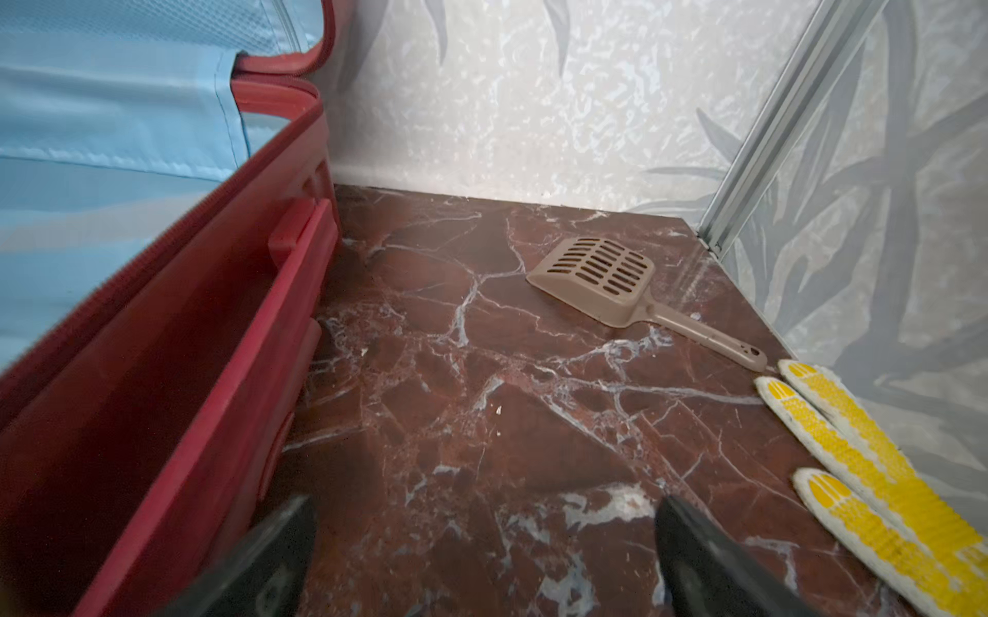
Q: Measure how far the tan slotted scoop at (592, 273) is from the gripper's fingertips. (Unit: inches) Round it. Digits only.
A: 9
